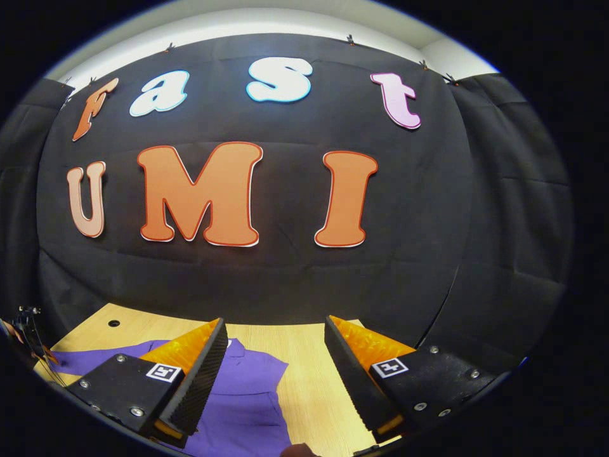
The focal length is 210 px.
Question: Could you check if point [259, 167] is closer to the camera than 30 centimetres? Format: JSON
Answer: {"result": false}

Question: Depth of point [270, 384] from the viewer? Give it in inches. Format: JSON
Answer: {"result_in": 15.0}

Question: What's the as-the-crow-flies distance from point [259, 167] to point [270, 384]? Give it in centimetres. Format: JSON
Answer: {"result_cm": 65.3}

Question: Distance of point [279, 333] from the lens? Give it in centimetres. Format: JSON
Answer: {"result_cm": 64.7}

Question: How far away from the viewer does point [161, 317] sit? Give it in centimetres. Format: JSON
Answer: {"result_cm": 58.4}

